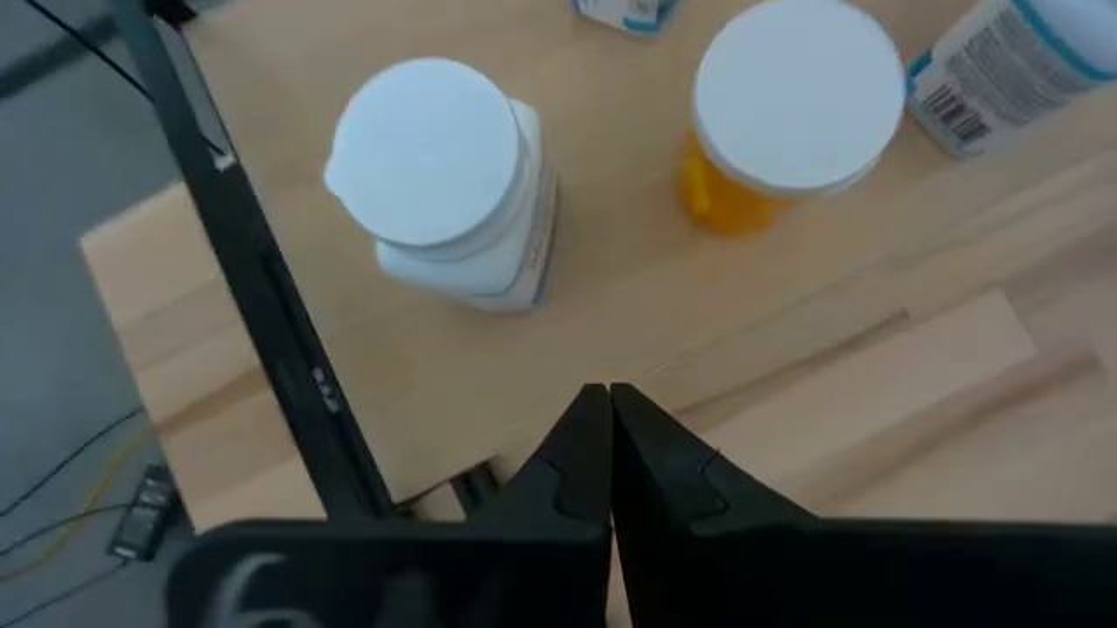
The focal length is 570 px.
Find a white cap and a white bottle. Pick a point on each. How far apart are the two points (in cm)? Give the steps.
White cap: at (800, 88), depth ~ 12.2 cm
White bottle: at (440, 177), depth ~ 11.5 cm
Offset in the image plane ~ 8.0 cm
Depth offset = 12.2 - 11.5 = 0.7 cm
Total distance = sqrt(offset in the image plane**2 + depth offset**2) = sqrt(8.0**2 + 0.7**2) = 8.0 cm
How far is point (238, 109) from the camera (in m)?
0.209
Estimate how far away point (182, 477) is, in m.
0.355
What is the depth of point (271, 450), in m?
0.350
